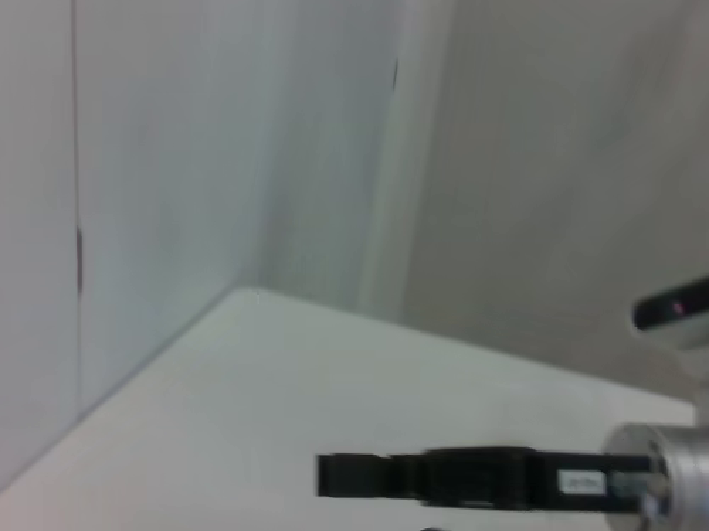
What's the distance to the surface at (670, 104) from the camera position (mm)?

1329mm

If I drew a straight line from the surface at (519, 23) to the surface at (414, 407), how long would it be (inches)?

32.1in

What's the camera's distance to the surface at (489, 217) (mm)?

1454mm

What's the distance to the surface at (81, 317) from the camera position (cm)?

56.5cm

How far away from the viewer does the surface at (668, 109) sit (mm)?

1333mm

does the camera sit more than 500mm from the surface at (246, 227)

Yes

